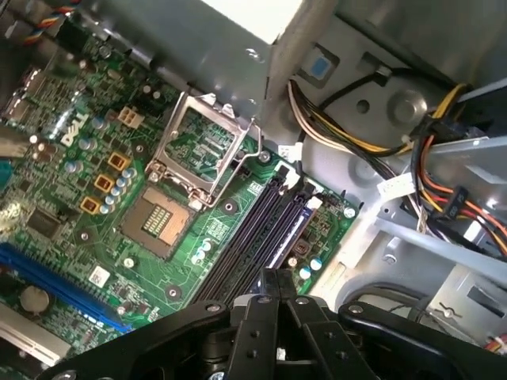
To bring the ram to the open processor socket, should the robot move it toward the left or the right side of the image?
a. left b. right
a
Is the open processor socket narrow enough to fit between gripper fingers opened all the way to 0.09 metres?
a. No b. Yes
b
